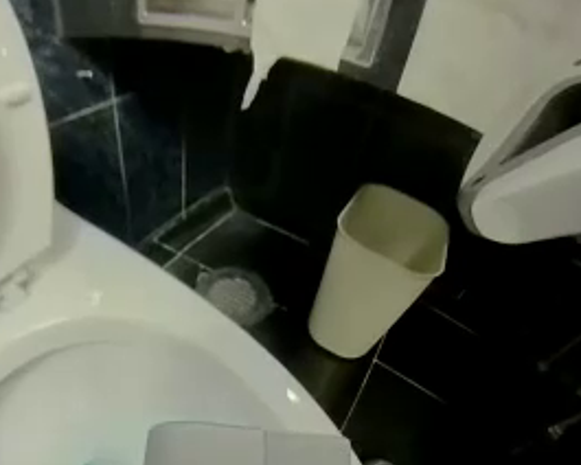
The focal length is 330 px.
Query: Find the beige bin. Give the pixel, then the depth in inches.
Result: (x=376, y=270), 23.1 inches
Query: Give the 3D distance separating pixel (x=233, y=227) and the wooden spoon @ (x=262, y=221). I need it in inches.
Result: not in this picture
